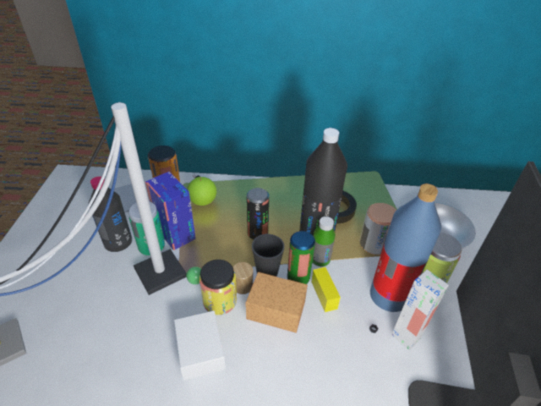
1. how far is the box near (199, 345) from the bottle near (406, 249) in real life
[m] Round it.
Approximately 0.42 m.
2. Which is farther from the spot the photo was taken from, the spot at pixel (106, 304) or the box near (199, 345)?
The spot at pixel (106, 304).
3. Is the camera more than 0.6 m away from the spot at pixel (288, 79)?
Yep.
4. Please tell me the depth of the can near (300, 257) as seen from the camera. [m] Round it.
Approximately 0.86 m.
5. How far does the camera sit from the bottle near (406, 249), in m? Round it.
Approximately 0.76 m.
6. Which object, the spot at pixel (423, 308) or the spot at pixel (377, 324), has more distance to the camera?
The spot at pixel (377, 324).
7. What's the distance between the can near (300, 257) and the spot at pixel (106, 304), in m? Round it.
Approximately 0.43 m.
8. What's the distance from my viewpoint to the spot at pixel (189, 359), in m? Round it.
Approximately 0.75 m.
